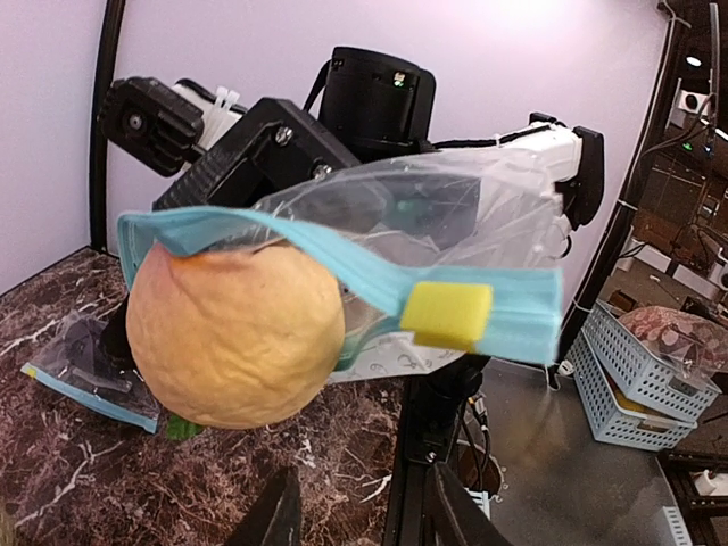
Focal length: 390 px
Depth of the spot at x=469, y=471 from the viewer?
Its depth is about 0.454 meters.

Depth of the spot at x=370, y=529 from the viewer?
Its depth is about 0.357 meters.

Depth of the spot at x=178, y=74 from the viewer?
Its depth is about 0.616 meters.

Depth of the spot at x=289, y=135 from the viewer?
Its depth is about 0.135 meters.

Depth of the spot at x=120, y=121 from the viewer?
Its depth is about 0.159 meters.

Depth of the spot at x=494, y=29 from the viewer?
Its depth is about 0.494 meters.

